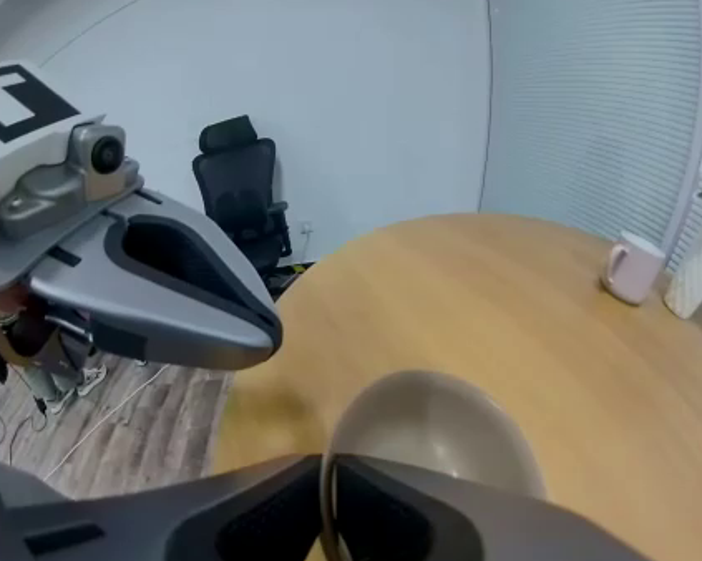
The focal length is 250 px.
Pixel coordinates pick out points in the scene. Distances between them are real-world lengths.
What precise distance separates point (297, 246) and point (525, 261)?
1594 mm

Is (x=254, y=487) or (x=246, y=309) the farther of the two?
(x=246, y=309)

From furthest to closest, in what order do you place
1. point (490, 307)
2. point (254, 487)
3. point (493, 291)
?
point (493, 291)
point (490, 307)
point (254, 487)

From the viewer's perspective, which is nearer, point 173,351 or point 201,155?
point 173,351

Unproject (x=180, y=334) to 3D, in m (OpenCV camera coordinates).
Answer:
(-0.066, 0.019, 0.083)

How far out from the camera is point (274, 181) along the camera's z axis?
1580 millimetres

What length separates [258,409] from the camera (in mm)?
199

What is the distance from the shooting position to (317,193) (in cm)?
164.6

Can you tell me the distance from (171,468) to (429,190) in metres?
2.074

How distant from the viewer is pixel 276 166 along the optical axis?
153.4cm

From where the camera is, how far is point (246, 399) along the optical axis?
0.209 meters

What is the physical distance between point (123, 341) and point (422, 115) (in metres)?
1.763

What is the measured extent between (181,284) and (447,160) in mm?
1773

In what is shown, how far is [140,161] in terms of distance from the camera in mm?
1349

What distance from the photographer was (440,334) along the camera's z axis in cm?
27.4

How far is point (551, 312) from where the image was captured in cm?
30.0

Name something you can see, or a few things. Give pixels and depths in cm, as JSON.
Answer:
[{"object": "bowl", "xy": [453, 420], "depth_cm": 13.4}, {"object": "black office chair", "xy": [241, 183], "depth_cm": 140.8}]

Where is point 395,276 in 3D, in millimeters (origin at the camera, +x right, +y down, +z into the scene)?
(68, -7, 386)
